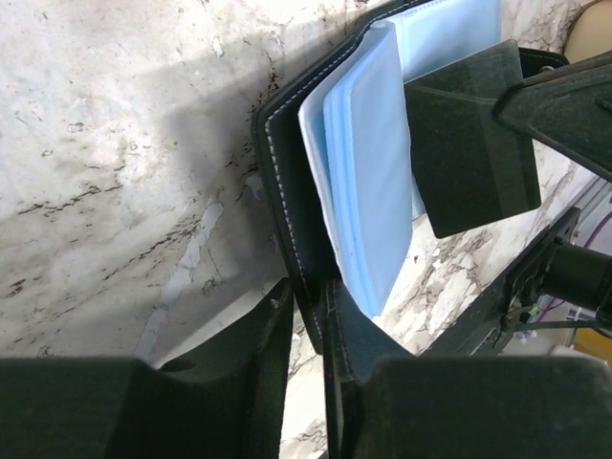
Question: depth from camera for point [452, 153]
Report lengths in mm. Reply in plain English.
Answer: The range from the camera to point [452, 153] is 182 millimetres.

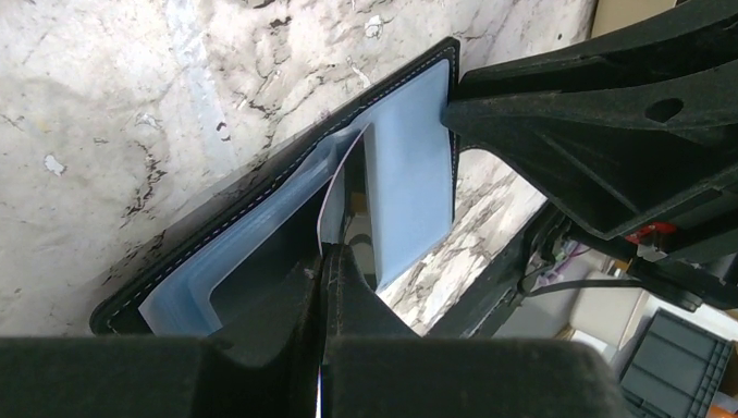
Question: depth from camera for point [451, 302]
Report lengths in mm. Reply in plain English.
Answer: The range from the camera to point [451, 302] is 325 millimetres.

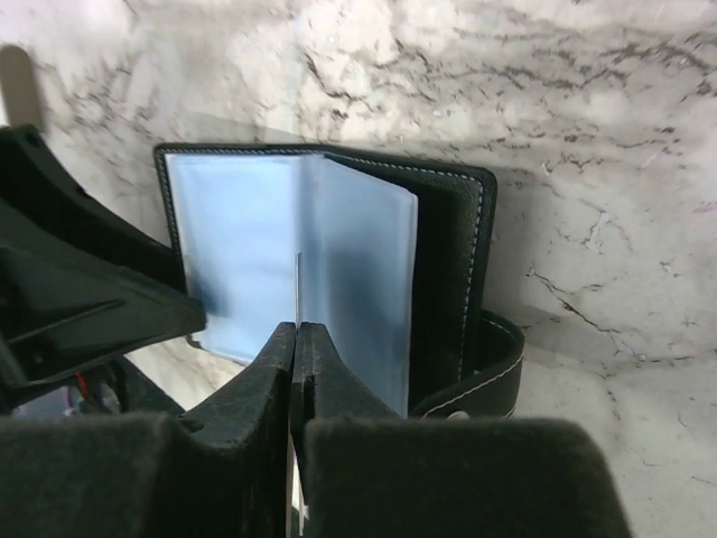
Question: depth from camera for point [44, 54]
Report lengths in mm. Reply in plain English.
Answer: The range from the camera to point [44, 54] is 308 millimetres.

